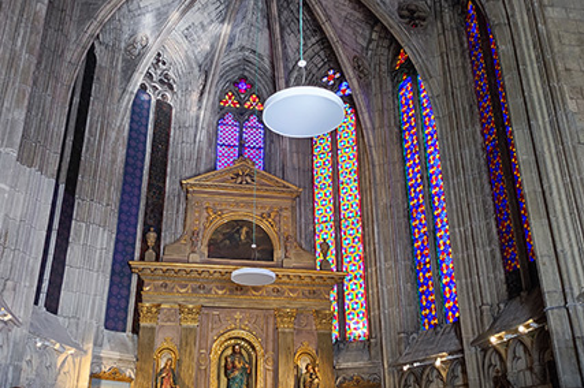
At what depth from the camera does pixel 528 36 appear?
1140 centimetres

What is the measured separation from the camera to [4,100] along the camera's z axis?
378 inches

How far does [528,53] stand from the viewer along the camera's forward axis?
11269 mm

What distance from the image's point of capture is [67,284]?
1444 centimetres

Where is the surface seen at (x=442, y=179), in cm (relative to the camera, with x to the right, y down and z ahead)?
(379, -35, 1523)

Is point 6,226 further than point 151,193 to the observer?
No

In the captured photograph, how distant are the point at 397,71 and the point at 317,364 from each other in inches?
361

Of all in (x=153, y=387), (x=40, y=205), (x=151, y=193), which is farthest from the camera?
(x=151, y=193)

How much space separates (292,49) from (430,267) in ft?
29.9

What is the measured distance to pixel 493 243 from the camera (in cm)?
1339

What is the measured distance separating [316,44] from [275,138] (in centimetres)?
352

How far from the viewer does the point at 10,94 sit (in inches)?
386

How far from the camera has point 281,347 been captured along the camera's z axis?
15.9 m

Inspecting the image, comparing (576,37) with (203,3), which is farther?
(203,3)

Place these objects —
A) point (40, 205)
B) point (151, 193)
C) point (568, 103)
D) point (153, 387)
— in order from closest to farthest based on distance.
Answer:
point (568, 103) < point (40, 205) < point (153, 387) < point (151, 193)

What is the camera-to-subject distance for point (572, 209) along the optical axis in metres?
9.90

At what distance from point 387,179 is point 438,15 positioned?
4711 millimetres

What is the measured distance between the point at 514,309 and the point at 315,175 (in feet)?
28.6

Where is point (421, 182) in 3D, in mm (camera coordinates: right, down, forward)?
(3543, -309, 16454)

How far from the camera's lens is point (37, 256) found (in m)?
12.0

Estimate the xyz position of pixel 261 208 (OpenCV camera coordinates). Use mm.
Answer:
(-911, 436, 17756)

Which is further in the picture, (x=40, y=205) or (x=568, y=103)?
(x=40, y=205)

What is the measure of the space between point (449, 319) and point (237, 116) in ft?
33.6
